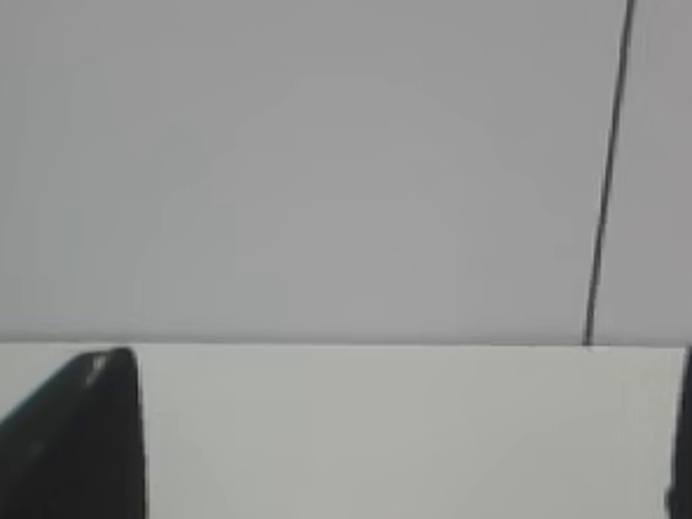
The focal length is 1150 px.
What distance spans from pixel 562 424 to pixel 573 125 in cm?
12.7

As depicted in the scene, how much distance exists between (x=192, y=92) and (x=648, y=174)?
204mm

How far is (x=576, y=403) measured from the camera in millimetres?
499

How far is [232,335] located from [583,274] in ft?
0.55

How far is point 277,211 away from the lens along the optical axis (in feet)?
1.72

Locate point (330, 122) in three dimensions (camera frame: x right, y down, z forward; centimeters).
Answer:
(-0.7, -6.0, 50.0)

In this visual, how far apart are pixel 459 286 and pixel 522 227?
0.134ft

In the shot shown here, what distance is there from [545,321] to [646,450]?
0.09 metres

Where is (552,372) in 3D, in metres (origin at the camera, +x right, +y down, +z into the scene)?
(0.092, 0.050, 0.516)

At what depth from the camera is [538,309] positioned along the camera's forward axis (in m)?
0.54

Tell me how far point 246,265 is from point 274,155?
5.8 cm

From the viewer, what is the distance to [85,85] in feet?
1.62

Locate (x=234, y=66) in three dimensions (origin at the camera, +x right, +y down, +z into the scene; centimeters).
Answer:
(-4.8, -8.2, 48.7)

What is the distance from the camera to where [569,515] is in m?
0.45

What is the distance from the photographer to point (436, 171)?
1.673ft

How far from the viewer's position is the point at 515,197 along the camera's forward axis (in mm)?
514

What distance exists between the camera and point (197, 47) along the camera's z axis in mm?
483

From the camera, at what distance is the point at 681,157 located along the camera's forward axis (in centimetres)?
49.9
